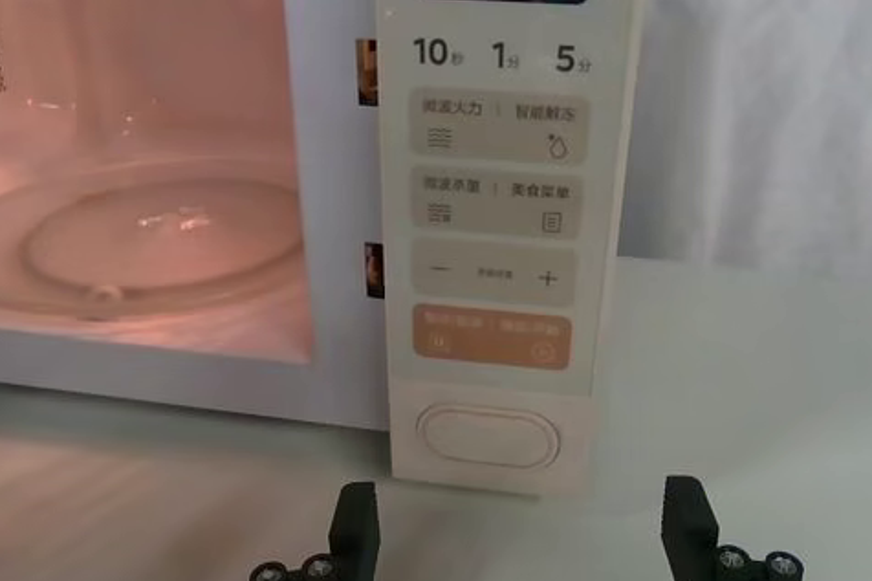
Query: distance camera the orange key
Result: approximately 0.268 metres
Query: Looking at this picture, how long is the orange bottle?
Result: not in view
